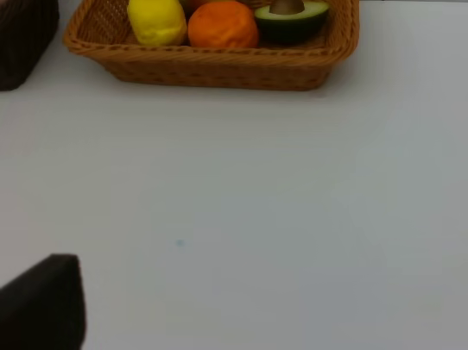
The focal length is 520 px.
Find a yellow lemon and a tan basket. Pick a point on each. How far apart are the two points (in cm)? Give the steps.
Yellow lemon: at (154, 9), depth ≈ 54.7 cm
Tan basket: at (98, 33), depth ≈ 57.0 cm
Gap in the image plane ≈ 6.8 cm
Depth gap = 57.0 − 54.7 = 2.3 cm
Straight-line distance = √(gap in the image plane² + depth gap²) = √(6.8² + 2.3²) = 7.2 cm
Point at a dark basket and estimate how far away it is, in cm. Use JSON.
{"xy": [29, 17], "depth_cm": 55.3}
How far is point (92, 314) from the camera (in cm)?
40.0
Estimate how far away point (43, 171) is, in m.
0.500
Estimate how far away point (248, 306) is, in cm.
39.9
